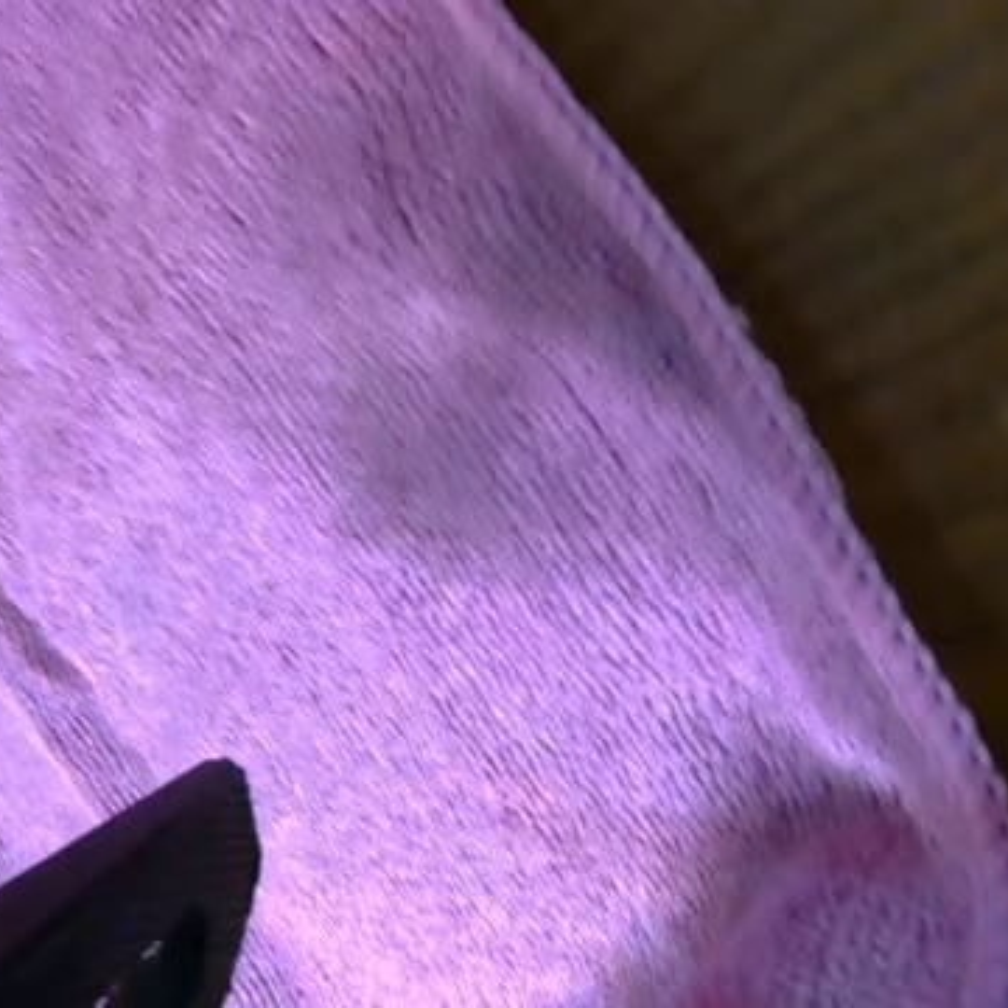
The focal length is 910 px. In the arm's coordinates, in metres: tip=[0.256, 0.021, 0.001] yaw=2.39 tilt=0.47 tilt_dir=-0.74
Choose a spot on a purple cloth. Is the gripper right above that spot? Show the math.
Purple cloth: at (253, 446)
Spot straight below the gripper: (631, 751)
Gap right in the image: about -0.058 m
Gap up in the image: about 0.027 m
Image right, in the arm's axes = (cos(yaw), sin(yaw)) = (cos(2.39), sin(2.39)) = (-0.731, 0.683)
Image up, in the arm's axes = (-sin(yaw), cos(yaw)) = (-0.683, -0.731)
Move = gap right * image right + gap up * image up = -0.058 * (-0.731, 0.683) + 0.027 * (-0.683, -0.731) = (0.024, -0.059) m
Target = tip + move = (0.256, 0.021) + (0.024, -0.059) = (0.280, -0.038) m
Distance to move = sqrt(0.024^2 + (-0.059)^2) = 0.064 m
Lined up (within 0.02 m)? 0.064 >= 0.02, so no
